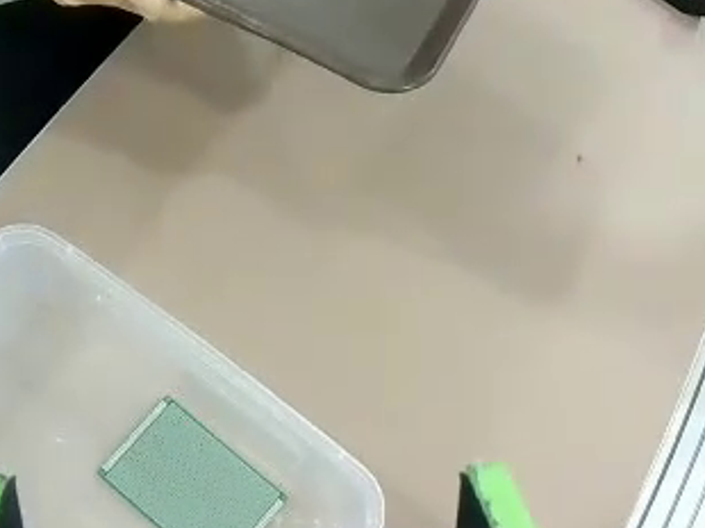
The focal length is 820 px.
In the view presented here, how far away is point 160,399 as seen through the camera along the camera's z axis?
1.961 ft

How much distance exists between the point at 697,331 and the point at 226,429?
0.44 m

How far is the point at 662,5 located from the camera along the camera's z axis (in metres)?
0.87

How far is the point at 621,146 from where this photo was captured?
779mm

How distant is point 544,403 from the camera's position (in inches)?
26.32

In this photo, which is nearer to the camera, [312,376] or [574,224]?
[312,376]

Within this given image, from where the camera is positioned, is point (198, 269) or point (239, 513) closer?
point (239, 513)

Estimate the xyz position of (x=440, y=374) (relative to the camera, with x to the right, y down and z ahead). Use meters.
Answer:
(0.072, 0.089, 0.657)

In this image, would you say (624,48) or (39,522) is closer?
(39,522)

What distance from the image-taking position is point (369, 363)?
646 millimetres

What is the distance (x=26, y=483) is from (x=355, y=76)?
1.220 ft

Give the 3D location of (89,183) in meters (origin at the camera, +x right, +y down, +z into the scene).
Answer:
(-0.214, -0.066, 0.646)

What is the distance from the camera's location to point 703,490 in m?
0.82

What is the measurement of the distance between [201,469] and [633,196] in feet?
1.55

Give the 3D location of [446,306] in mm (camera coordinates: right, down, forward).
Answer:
(79, 35, 679)

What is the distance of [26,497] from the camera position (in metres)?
0.55

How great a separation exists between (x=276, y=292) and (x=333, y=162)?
0.13 metres

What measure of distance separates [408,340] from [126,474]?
245 millimetres

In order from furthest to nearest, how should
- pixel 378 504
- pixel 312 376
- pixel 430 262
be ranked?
pixel 430 262
pixel 312 376
pixel 378 504

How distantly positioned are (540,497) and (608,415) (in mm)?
97

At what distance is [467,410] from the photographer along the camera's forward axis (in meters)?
0.65

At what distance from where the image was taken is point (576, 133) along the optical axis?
0.77 metres

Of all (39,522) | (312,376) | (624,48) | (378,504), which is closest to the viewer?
(378,504)
